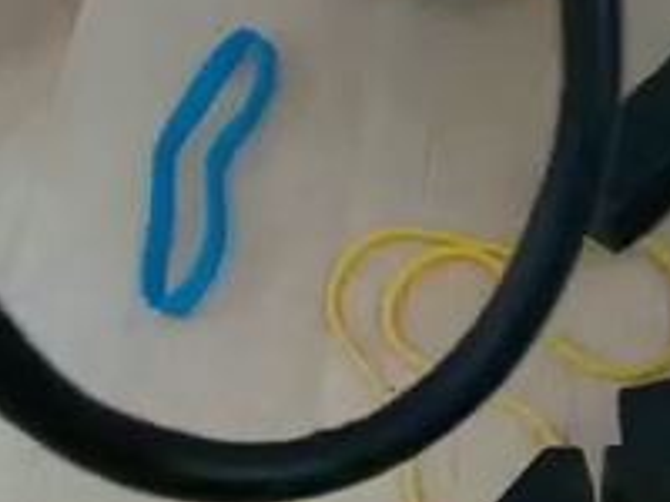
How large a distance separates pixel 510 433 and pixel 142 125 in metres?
0.14

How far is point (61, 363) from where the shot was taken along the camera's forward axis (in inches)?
11.10

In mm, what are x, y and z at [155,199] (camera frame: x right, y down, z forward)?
(-45, -13, 289)

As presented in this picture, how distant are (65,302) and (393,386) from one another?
94 mm

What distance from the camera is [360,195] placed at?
270mm

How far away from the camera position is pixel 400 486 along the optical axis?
9.29 inches

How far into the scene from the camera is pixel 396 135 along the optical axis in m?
0.27

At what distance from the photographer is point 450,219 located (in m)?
0.26

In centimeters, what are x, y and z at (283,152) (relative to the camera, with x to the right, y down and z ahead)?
(-1.2, -2.5, 28.3)

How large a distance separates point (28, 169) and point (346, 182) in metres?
0.09

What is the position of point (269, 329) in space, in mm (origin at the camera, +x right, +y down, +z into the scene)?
(-15, 19, 264)

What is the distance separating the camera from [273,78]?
29.4 cm

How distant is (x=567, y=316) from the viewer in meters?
0.24

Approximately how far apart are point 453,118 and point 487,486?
0.304 feet

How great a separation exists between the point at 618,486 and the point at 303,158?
196 millimetres

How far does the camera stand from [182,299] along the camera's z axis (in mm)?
272

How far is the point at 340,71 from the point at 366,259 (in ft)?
0.18

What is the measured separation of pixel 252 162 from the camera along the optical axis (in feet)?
0.94
